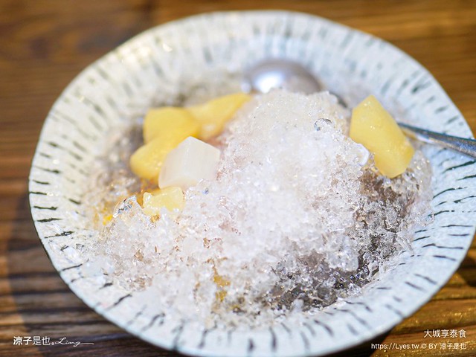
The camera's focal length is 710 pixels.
camera-to-white jelly cube at 189,164 distance (meters) ... 0.271
the white jelly cube at 189,164 longest dimension (meters) ... 0.026
real-world larger the yellow fruit chunk at 381,137/the ice shaving ... ice shaving
